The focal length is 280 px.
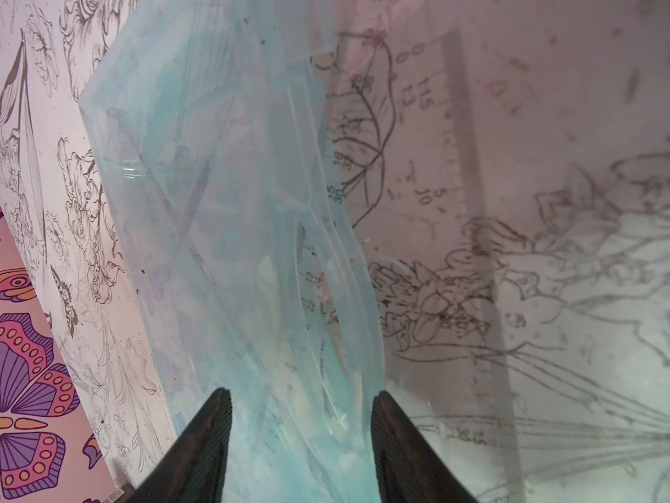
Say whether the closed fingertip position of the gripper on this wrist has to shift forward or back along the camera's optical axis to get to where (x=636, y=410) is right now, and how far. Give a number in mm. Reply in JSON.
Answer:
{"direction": "back", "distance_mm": 17}

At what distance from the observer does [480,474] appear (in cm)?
10.2

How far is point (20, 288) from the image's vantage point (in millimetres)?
434

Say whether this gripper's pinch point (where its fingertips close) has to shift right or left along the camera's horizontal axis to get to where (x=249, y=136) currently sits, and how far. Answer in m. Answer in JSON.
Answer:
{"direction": "left", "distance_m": 0.025}

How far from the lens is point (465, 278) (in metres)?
0.089

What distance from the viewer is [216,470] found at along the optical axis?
0.261 ft

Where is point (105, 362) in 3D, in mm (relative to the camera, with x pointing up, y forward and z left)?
(-113, 280, 250)

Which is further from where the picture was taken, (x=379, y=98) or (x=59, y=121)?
(x=59, y=121)

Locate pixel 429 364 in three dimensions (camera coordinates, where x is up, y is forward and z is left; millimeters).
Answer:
(-36, 101, -31)

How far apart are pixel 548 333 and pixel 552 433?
28mm

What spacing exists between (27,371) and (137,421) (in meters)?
0.331

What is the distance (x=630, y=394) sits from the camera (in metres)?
0.078

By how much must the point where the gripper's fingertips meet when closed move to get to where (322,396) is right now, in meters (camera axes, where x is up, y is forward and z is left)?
(-0.012, 0.033, -0.005)

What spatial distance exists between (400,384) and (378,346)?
15 mm

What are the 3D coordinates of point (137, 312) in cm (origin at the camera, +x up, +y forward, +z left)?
(-4.6, 21.1, 15.9)

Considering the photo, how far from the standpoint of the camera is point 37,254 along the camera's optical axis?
0.333m

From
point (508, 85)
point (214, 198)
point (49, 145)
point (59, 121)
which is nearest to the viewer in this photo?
point (508, 85)

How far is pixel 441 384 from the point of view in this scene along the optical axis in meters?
0.101

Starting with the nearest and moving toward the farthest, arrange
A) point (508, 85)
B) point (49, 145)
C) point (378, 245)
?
1. point (508, 85)
2. point (378, 245)
3. point (49, 145)

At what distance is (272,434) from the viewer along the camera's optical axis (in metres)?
0.157

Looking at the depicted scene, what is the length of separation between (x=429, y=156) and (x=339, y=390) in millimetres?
92

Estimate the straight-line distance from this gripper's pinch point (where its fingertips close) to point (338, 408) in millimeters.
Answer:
36

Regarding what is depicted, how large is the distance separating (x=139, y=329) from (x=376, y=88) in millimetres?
242

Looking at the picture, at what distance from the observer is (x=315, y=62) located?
95mm

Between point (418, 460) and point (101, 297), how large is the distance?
30.1cm

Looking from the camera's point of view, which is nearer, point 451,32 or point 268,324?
point 451,32

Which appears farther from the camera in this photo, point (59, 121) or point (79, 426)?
point (79, 426)
